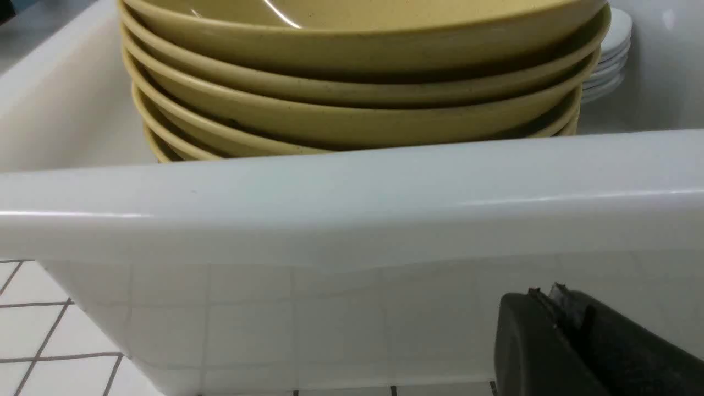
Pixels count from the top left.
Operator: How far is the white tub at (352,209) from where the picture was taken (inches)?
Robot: 4.9 inches
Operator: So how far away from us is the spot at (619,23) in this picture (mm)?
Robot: 390 millimetres
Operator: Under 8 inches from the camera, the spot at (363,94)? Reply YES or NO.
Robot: YES
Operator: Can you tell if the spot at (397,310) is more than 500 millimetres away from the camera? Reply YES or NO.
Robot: NO
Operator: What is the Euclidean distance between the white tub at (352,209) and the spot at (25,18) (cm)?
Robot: 87.5 centimetres
